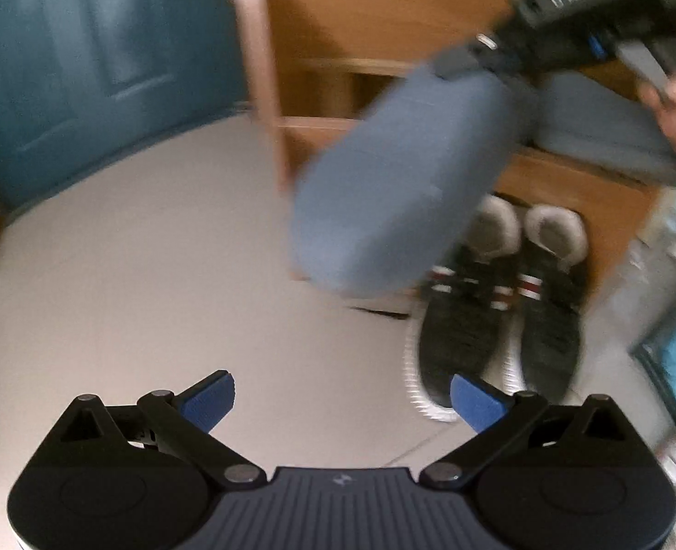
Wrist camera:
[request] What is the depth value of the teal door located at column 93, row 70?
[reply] 62.3 centimeters.
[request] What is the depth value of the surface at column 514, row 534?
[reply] 3.7 centimeters.
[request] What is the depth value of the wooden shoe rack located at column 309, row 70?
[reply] 32.8 centimeters.
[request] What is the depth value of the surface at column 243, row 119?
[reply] 91.8 centimeters.
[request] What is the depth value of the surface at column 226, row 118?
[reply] 93.4 centimeters.
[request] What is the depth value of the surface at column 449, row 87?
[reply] 17.4 centimeters.
